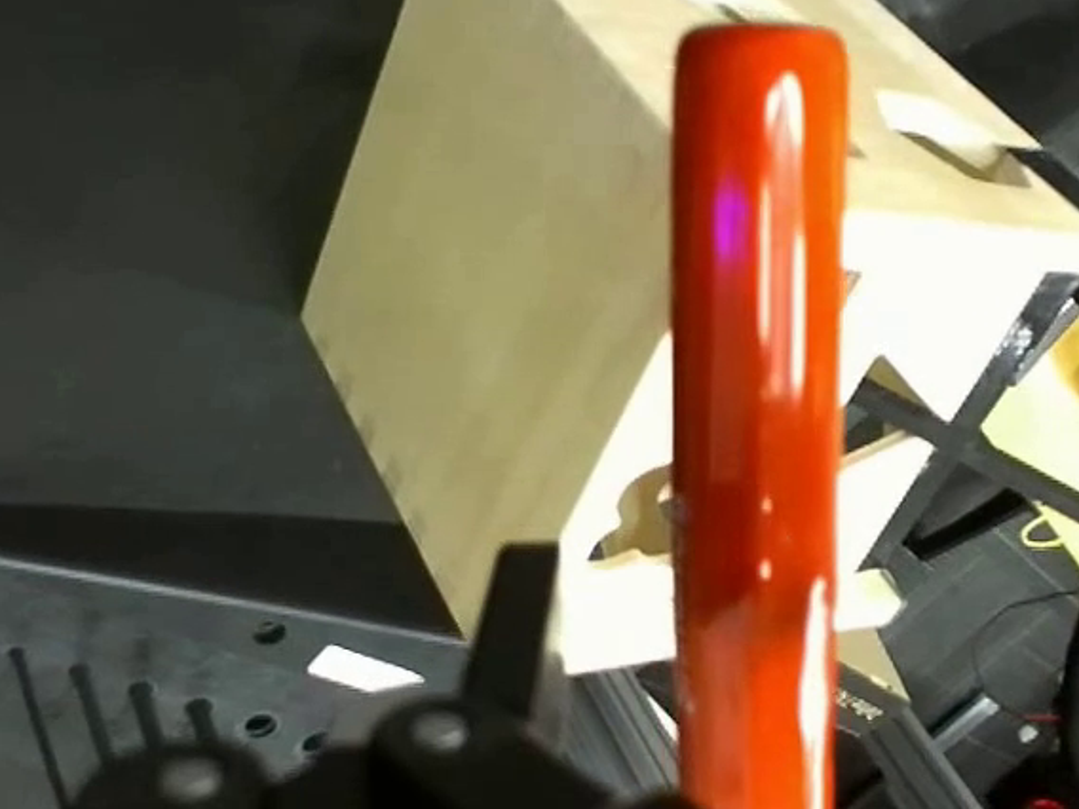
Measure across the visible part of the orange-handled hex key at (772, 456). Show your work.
Physical size: about 1.9 cm
Endpoints: (673, 456), (838, 457)
Size in pixels = sqrt((838 - 673)^2 + (457 - 456)^2) = 165 px
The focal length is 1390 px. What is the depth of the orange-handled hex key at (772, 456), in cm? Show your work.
Distance from the camera = focal length * physical size / size in pixels = 1390 * 1.9 / 165 = 16.0 cm
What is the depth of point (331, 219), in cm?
39.8
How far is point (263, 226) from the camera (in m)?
0.389
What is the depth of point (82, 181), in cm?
35.2
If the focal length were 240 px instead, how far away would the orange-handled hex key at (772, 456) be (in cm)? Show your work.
Distance from the camera = focal length * physical size / size in pixels = 240 * 1.9 / 165 = 2.8 cm
